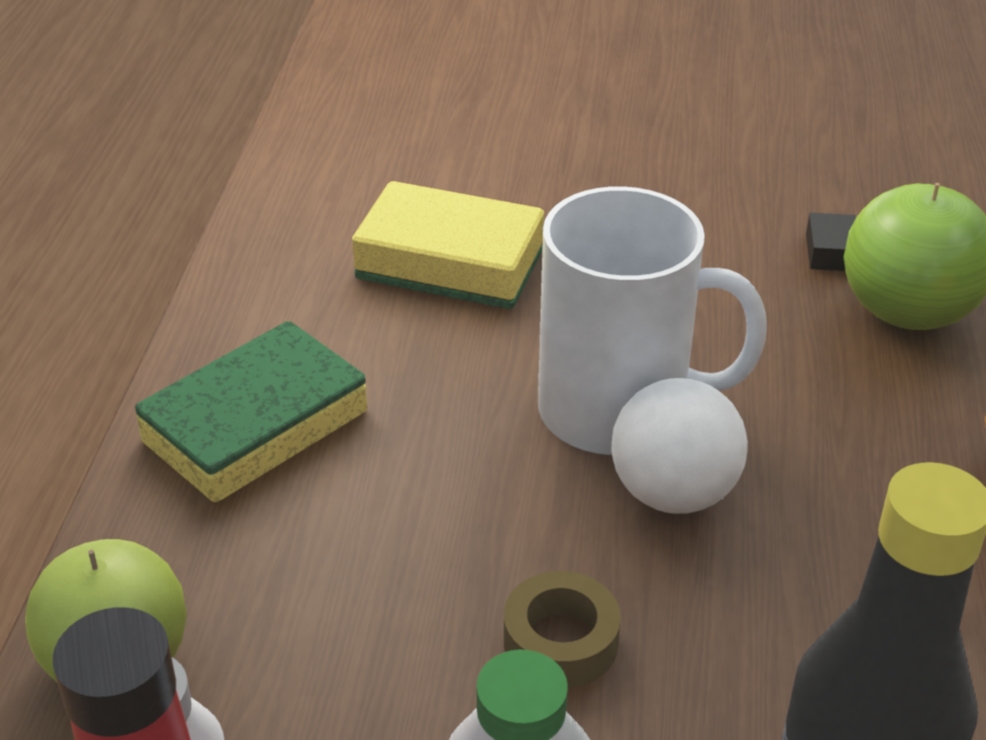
**Question:** Camera-to-block at (827, 240) range?
**Answer:** Roughly 0.91 m.

**Question:** Work out whether the mug at (624, 316) or the surface at (67, 60) is the more distant one.
**Answer:** The surface at (67, 60) is the farther one.

**Question:** Determine the distance from the block at (827, 240) to the ball at (679, 446).
**Answer:** Around 0.25 m.

**Question:** Identify whichever of the surface at (471, 205) and the ball at (679, 446) lies farther from the camera.
**Answer:** The surface at (471, 205) sits farther back.

**Question:** distance between the surface at (195, 398) and the mug at (624, 316)?
**Answer:** ~0.23 m

**Question:** Say the depth of the surface at (195, 398).
**Answer:** Roughly 0.79 m.

**Question:** Which of the surface at (461, 358) or the surface at (798, 88) is the shorter distance from the camera?
**Answer:** Going with the surface at (461, 358).

**Question:** Which one is closer to the lens, the surface at (71, 150) or the surface at (639, 446), in this image?
**Answer:** The surface at (639, 446), by the look of it.

